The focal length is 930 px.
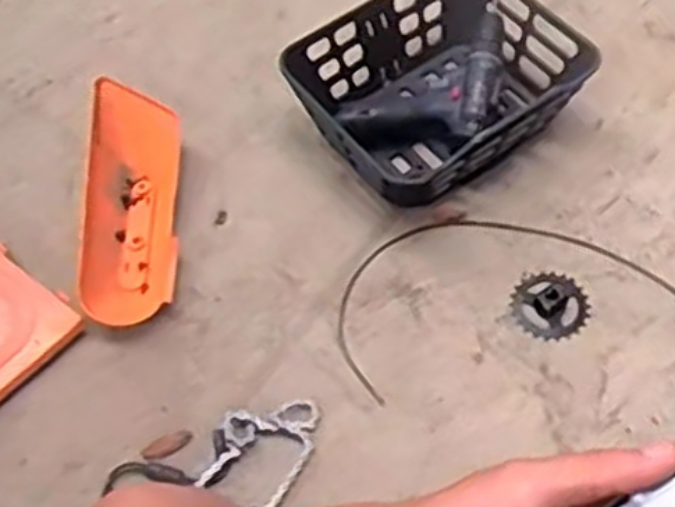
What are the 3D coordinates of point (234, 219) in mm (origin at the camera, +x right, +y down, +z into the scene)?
(-126, -42, 1146)

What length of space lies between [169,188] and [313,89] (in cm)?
22.1

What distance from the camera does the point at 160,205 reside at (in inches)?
44.82

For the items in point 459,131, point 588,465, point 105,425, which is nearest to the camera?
point 588,465

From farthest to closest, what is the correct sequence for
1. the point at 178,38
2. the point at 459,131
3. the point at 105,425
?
the point at 178,38
the point at 459,131
the point at 105,425

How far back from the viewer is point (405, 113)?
45.75 inches

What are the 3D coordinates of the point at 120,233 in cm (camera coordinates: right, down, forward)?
(-25.9, -2.4, 112.1)

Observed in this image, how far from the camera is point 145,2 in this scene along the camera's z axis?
135.9 centimetres

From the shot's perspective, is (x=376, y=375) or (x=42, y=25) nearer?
(x=376, y=375)

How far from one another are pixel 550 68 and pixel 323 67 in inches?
11.75

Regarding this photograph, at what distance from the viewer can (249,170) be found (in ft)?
3.89

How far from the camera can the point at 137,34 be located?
131.9 cm

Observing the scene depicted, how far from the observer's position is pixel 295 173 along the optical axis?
1.18 m

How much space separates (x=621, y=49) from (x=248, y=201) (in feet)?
1.81

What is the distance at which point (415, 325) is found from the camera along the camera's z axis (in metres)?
1.04

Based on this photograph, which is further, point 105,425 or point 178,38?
point 178,38

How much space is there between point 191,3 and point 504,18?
1.492 feet

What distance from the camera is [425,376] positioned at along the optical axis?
3.304 feet

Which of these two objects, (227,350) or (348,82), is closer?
(227,350)

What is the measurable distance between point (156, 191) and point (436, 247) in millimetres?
348

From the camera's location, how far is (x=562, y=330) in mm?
1028

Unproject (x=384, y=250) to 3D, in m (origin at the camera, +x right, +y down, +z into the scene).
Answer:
(0.056, -0.004, 1.096)

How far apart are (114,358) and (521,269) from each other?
473 millimetres
